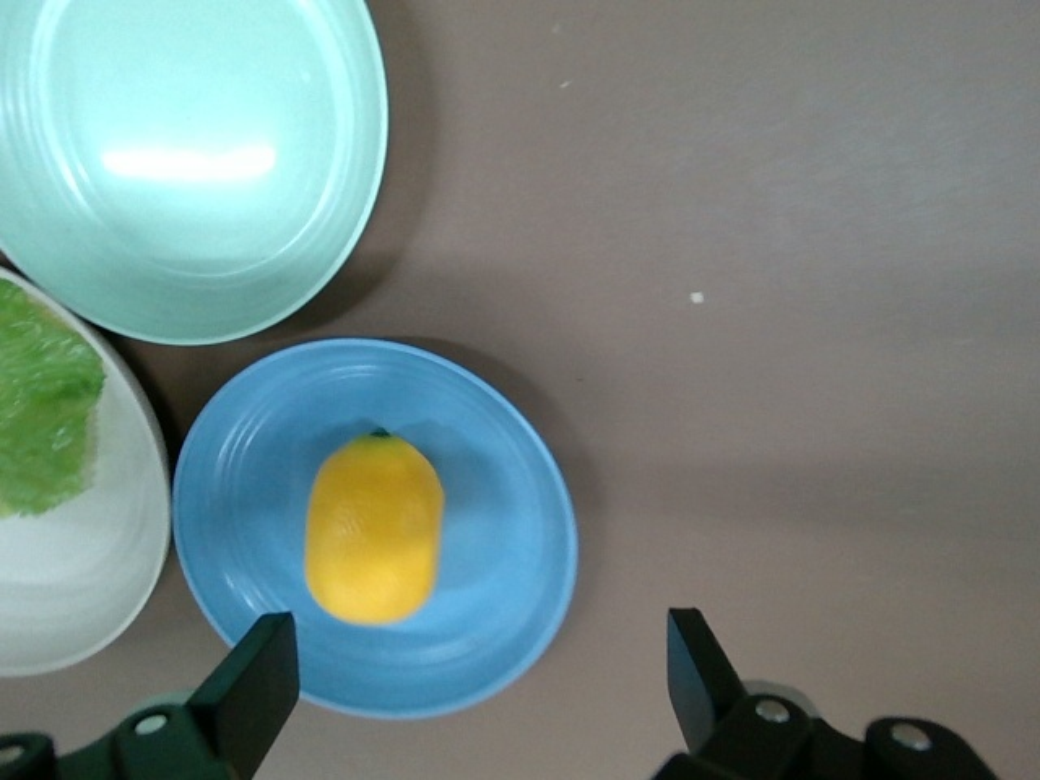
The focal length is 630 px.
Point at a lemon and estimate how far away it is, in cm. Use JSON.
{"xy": [377, 494], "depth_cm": 26.5}
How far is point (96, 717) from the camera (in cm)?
38.1
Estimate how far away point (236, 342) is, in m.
0.312
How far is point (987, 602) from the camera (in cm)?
30.1
